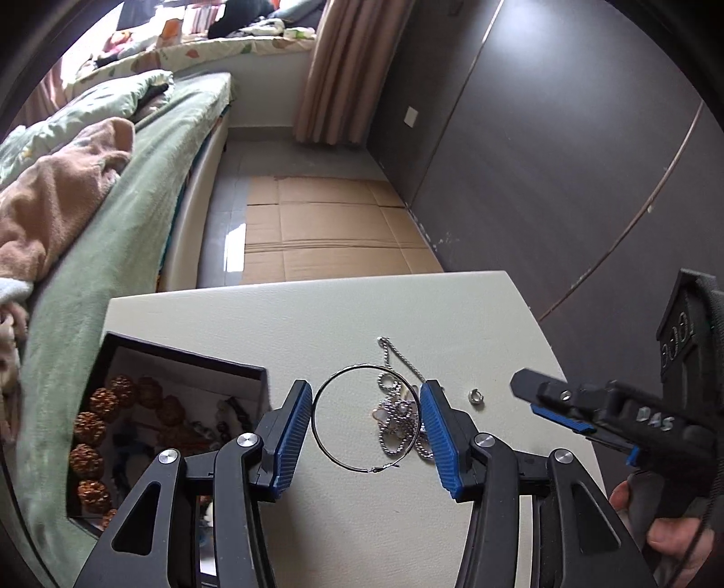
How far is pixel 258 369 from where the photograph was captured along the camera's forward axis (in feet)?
0.413

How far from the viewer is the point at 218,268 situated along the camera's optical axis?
29.69 inches

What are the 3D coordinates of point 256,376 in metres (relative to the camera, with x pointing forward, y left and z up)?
(0.130, 0.054, -0.031)

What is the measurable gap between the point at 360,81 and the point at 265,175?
28.33 inches

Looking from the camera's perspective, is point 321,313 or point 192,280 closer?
point 321,313

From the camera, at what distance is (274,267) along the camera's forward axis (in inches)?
31.85

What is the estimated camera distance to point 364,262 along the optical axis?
912 millimetres

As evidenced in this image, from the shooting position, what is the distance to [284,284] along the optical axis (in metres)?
0.232

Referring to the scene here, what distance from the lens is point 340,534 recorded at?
0.441ft

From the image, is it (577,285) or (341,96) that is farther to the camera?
(341,96)

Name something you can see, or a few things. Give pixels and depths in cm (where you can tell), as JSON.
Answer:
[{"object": "large silver hoop earring", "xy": [362, 366]}, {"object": "white table", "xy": [316, 326], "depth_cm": 21.7}, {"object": "black jewelry box", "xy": [181, 357], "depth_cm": 12.3}, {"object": "small silver ring", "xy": [474, 397]}]

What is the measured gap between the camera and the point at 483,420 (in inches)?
8.02

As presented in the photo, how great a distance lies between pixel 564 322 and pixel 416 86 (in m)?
1.138

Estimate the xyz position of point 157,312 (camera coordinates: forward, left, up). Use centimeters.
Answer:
(18.2, 16.9, 0.2)

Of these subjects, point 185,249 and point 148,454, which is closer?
point 148,454

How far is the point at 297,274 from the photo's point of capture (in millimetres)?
818

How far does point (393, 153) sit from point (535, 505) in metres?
1.432

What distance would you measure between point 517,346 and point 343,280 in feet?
0.618
